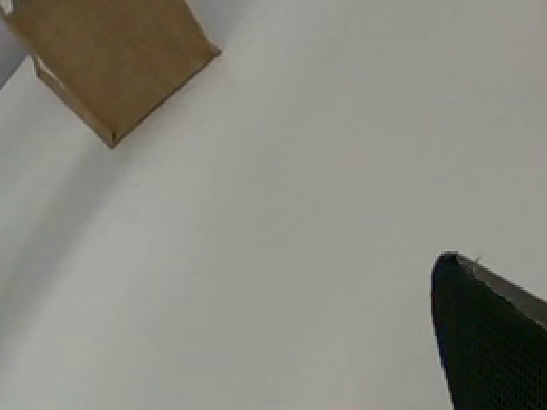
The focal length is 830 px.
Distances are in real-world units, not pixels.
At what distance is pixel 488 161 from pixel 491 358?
44.4 centimetres

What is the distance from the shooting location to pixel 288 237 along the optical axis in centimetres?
58.6

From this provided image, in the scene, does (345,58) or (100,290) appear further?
(345,58)

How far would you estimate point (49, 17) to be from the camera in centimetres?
67.4

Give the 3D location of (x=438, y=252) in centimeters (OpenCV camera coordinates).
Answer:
(10.1, 2.9, 52.2)

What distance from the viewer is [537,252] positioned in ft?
1.611

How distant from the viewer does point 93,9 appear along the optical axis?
0.691 meters

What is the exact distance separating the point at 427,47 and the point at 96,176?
0.309 meters

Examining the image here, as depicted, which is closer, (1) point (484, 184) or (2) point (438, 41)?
(1) point (484, 184)

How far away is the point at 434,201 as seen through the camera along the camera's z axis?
548 mm

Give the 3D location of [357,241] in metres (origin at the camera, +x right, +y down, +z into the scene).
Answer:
(0.055, 0.024, 0.554)

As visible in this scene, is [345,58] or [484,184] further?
[345,58]

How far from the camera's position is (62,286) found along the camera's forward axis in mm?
661

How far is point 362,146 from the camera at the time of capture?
61.0 cm

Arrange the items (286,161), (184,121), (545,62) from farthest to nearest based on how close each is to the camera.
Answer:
1. (184,121)
2. (286,161)
3. (545,62)

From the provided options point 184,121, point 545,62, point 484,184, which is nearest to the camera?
point 484,184

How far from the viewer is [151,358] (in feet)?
1.867

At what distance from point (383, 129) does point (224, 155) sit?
0.447ft

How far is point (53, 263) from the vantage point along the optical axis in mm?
684

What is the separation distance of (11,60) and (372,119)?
1.778 feet

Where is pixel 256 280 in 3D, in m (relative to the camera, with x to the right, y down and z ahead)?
(-0.013, 0.051, 0.572)

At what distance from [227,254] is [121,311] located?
0.299ft

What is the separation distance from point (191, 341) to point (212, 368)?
31 mm
